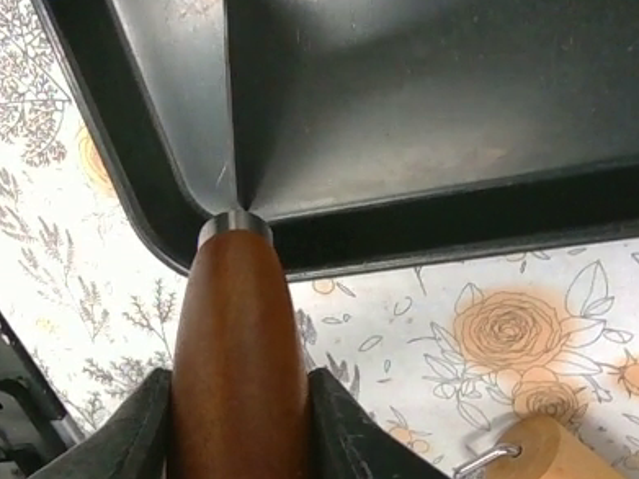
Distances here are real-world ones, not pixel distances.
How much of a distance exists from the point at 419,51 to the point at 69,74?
0.119 m

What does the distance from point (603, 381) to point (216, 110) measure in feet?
0.622

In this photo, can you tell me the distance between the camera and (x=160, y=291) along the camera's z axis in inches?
12.40

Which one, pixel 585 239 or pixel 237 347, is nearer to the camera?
pixel 237 347

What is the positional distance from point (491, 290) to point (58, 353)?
214 mm

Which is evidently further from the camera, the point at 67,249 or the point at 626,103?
the point at 67,249

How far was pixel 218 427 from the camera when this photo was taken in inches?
4.48

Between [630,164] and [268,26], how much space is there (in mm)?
130

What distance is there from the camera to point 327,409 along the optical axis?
0.372 ft

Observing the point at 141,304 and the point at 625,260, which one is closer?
the point at 625,260

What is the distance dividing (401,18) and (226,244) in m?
0.118

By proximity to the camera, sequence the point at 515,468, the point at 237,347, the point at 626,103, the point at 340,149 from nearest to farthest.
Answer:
the point at 237,347 < the point at 626,103 < the point at 340,149 < the point at 515,468

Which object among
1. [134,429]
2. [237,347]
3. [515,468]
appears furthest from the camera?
[515,468]

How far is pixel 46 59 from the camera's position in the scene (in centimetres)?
26.8

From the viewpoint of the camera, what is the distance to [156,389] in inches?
4.81

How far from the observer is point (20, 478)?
1.277ft

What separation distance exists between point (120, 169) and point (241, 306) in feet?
0.458

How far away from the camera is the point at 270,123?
26.4cm

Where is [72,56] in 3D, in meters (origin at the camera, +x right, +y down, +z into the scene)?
(-0.085, -0.063, 0.240)

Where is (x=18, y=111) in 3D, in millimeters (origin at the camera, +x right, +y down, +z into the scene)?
(-123, -52, 282)

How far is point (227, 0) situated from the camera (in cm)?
24.3

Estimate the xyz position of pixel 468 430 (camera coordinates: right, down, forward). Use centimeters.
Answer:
(6.7, 8.7, 32.4)

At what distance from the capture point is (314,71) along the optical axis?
25.1cm
